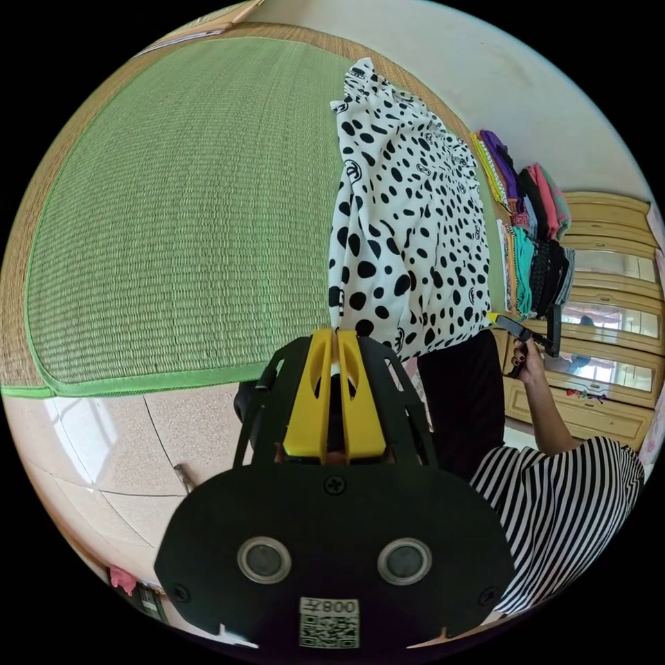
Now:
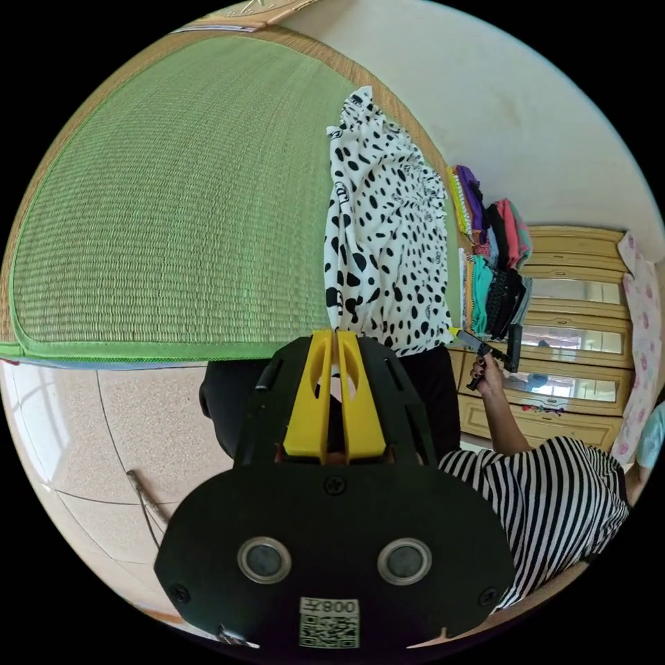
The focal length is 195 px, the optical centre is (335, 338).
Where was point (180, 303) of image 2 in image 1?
[197, 329]
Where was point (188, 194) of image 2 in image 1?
[185, 210]
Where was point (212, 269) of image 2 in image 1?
[224, 287]
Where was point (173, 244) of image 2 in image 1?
[179, 268]
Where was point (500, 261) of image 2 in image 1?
[540, 231]
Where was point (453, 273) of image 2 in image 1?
[494, 248]
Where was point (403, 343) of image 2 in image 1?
[446, 334]
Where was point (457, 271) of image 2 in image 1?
[498, 246]
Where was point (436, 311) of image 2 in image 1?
[479, 293]
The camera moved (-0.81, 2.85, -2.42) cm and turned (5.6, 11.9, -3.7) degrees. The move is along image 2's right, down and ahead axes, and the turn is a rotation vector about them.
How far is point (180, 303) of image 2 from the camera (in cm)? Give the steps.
In image 1: (197, 329)
Lens distortion: too large to triangulate
Depth ≈ 14.5 cm
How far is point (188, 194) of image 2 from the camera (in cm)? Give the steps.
In image 1: (185, 210)
Lens distortion: too large to triangulate
Depth ≈ 13.1 cm
